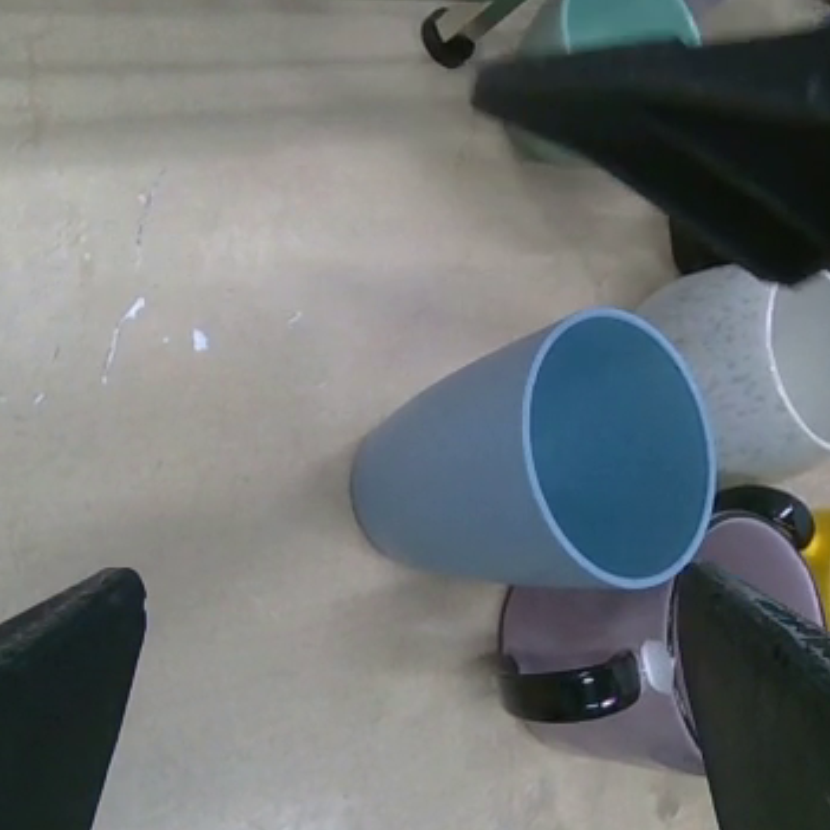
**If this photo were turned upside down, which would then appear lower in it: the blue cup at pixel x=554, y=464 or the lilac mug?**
the blue cup

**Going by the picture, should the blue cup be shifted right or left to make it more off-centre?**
right

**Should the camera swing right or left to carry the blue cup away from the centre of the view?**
left

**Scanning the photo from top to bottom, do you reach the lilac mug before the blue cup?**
no

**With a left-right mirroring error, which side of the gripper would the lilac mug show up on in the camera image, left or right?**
left

